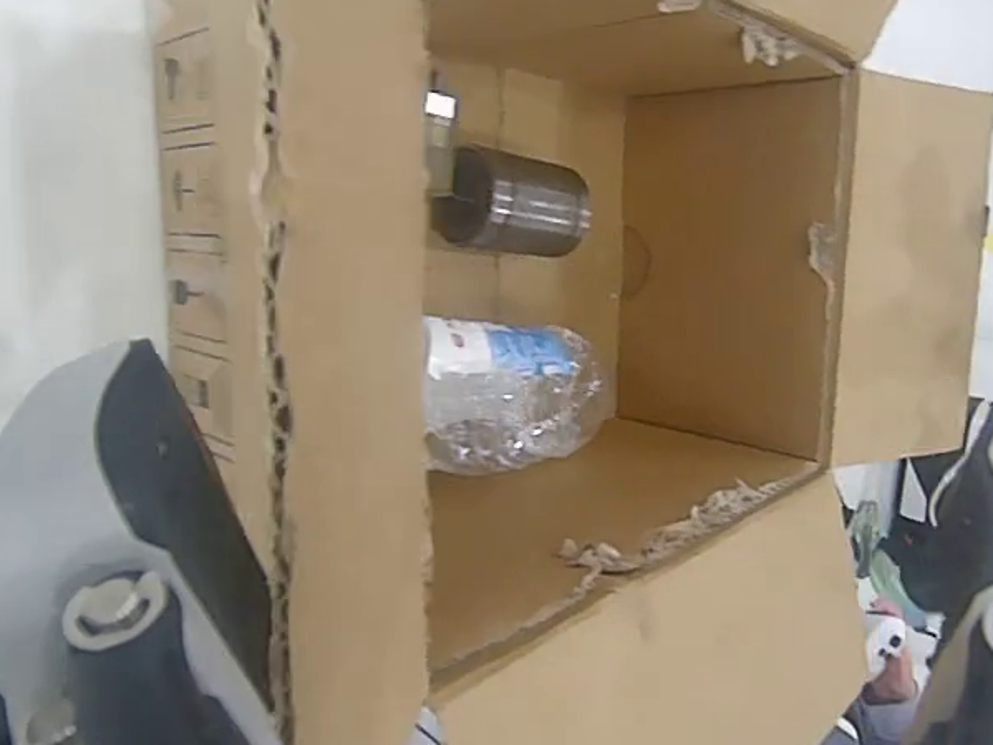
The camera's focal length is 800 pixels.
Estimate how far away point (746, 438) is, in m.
0.493
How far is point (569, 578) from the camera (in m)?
0.314
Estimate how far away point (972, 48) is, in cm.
324.2
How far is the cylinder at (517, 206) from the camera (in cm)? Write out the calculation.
Physical size ≈ 8.1 cm
Endpoints: (446, 192), (593, 222)
Size in pixels = sqrt((593 - 446)^2 + (222 - 192)^2) = 150 px
Distance = focal length * physical size / size in pixels = 800 * 8.1 / 150 = 43.2 cm
